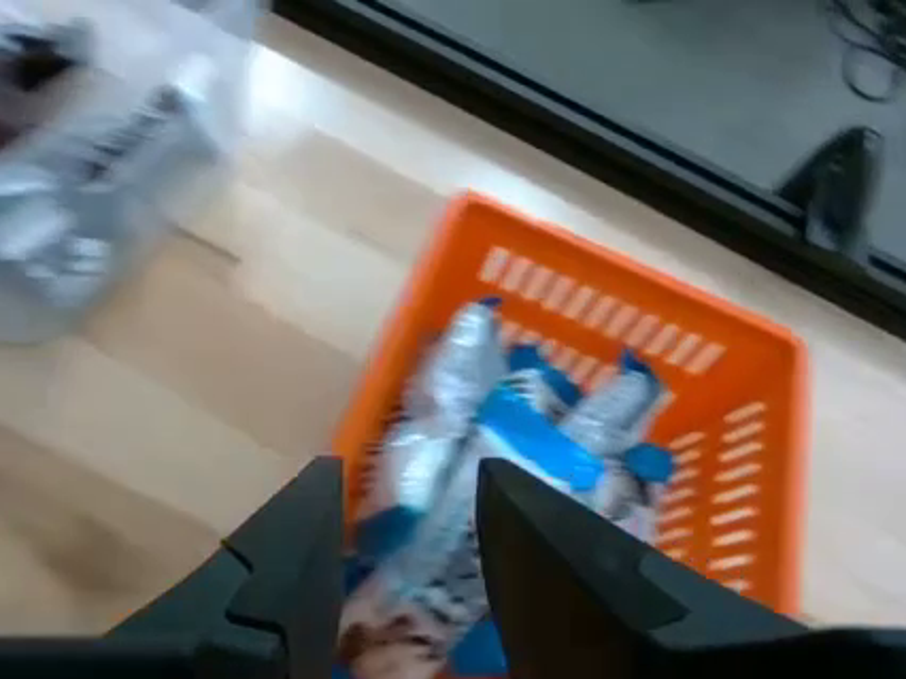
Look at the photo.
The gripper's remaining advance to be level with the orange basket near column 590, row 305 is 11.2cm.
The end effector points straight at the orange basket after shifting 6.0cm to the right and 0.2cm up.
